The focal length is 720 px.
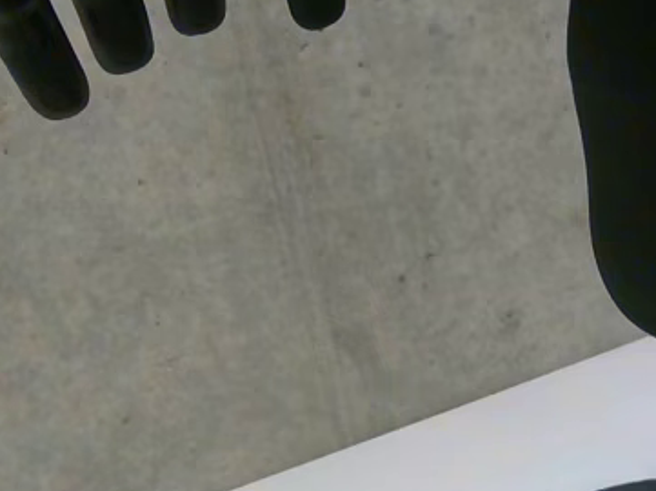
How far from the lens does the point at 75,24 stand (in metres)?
0.658

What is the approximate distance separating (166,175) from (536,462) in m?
0.424

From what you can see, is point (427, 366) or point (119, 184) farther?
point (427, 366)

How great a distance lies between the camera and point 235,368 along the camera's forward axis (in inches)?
28.09

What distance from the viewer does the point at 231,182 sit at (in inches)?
27.83

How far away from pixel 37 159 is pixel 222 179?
174 mm

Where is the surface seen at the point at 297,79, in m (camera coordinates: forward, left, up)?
(0.723, 0.032, 0.169)

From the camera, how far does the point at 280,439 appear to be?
729mm

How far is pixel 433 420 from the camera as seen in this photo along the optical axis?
2.485 feet

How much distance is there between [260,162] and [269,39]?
0.410 ft

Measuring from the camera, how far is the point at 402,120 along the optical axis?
0.756 m

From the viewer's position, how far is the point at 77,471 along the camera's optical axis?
2.208ft

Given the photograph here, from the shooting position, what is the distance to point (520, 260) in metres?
0.802

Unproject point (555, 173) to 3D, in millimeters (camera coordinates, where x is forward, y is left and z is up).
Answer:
(811, -257, 82)

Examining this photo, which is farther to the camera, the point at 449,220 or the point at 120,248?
the point at 449,220

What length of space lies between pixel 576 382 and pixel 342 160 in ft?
1.119

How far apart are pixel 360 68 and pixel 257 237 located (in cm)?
20.7

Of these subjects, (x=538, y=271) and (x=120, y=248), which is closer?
(x=120, y=248)

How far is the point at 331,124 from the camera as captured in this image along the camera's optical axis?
0.735 m

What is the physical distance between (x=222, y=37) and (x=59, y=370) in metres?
0.357

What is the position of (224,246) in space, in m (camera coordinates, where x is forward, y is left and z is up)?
(0.707, 0.103, -0.001)
